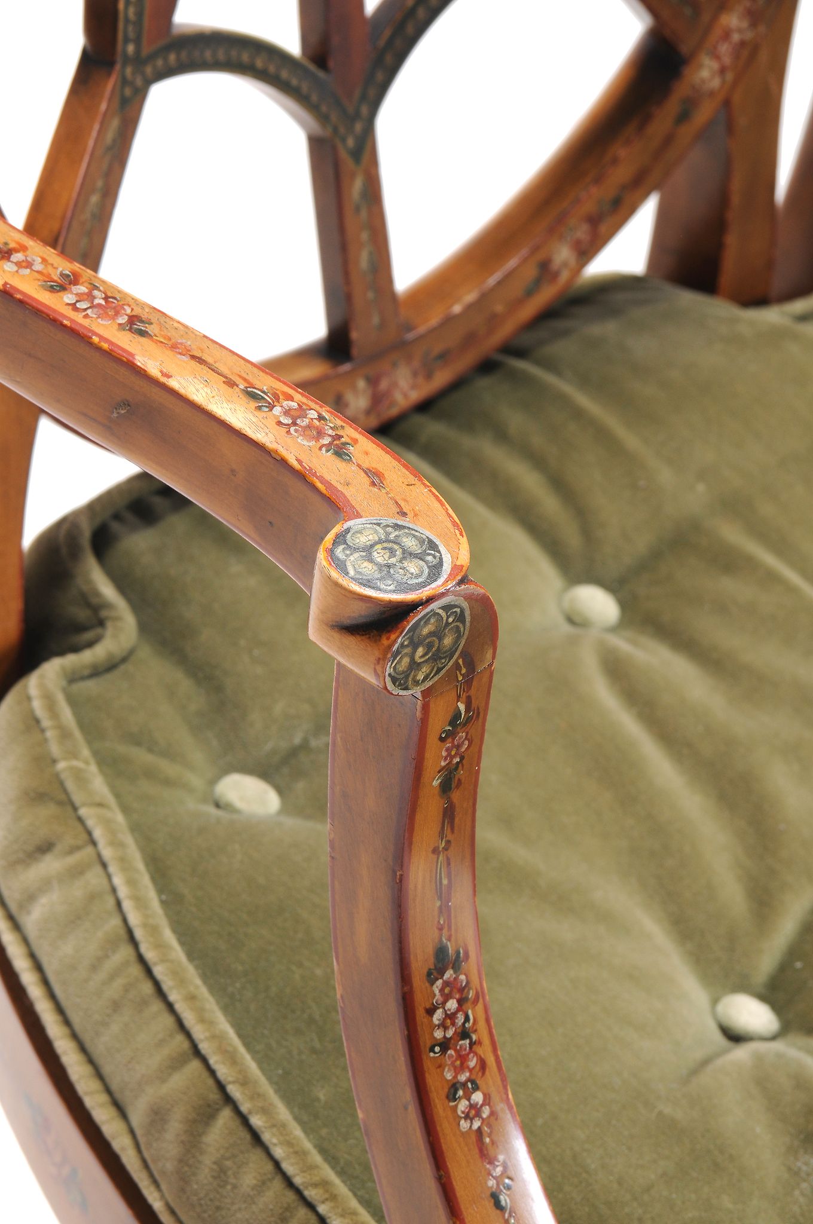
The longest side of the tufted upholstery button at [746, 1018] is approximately 2.5 cm.
